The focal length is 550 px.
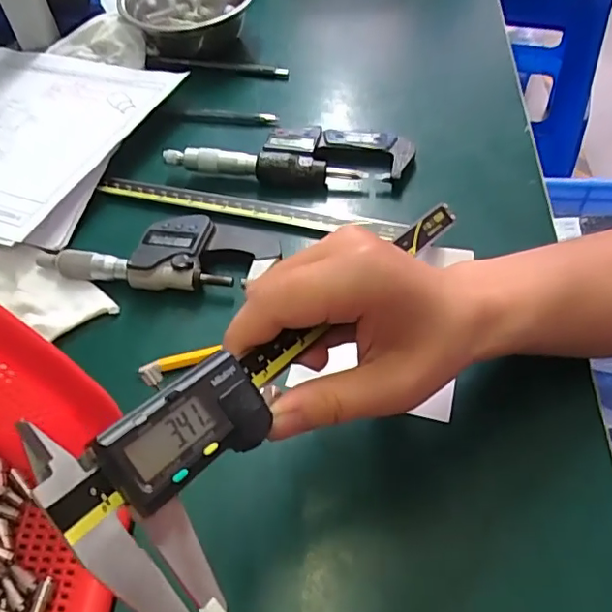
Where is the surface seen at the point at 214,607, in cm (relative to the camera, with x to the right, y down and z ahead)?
(-2.8, 9.3, 17.0)

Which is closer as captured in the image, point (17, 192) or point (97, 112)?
point (17, 192)

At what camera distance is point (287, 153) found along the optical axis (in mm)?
404

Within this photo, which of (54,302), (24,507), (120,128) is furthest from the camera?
(120,128)

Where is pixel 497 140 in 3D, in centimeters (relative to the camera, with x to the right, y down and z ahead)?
(14.3, -12.3, 42.1)

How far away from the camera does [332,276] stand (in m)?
0.206

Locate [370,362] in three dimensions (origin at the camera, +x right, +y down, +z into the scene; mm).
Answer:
(25, 22, 219)

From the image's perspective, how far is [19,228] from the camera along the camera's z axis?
37.0 centimetres

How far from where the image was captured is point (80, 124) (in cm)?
44.1

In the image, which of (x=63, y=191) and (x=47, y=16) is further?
(x=47, y=16)

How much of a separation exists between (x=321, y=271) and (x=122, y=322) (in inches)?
7.52

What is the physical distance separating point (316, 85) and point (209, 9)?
0.491 feet

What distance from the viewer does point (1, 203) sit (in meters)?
0.387

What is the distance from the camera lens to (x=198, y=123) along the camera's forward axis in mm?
464

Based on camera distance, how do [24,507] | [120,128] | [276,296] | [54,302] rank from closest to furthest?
1. [276,296]
2. [24,507]
3. [54,302]
4. [120,128]

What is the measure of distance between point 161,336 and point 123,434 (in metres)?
0.194

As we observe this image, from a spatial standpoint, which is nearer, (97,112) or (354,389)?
(354,389)

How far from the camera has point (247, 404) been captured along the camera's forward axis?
0.197m

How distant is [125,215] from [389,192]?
0.194 metres

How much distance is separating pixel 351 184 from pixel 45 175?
0.738 feet

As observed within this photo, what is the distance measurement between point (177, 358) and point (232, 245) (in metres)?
0.089

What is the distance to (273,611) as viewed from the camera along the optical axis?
0.346 metres

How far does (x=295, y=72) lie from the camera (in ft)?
1.636
